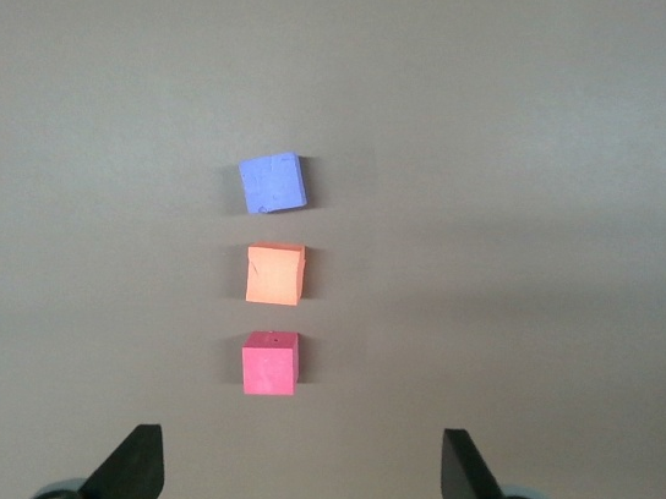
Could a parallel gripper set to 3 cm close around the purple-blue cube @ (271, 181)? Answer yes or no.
No
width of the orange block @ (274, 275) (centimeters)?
I'd say 6.5 cm.
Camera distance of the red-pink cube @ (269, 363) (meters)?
0.560 m from the camera.
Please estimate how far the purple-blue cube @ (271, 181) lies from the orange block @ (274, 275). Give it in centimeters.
Approximately 10.6 cm.
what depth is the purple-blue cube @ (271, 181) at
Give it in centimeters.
The depth is 51.6 cm.
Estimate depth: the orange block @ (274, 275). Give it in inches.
21.3 in, roughly.
